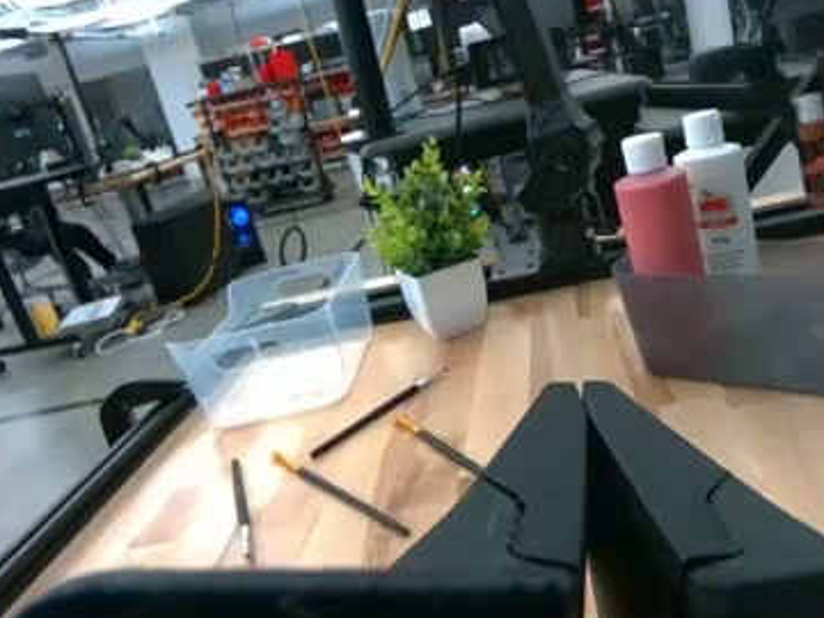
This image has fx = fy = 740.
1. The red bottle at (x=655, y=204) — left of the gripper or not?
No.
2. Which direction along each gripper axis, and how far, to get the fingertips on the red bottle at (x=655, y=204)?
Right 85 millimeters, down 67 millimeters, forward 393 millimeters.
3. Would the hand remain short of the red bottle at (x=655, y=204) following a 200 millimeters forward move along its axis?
Yes.
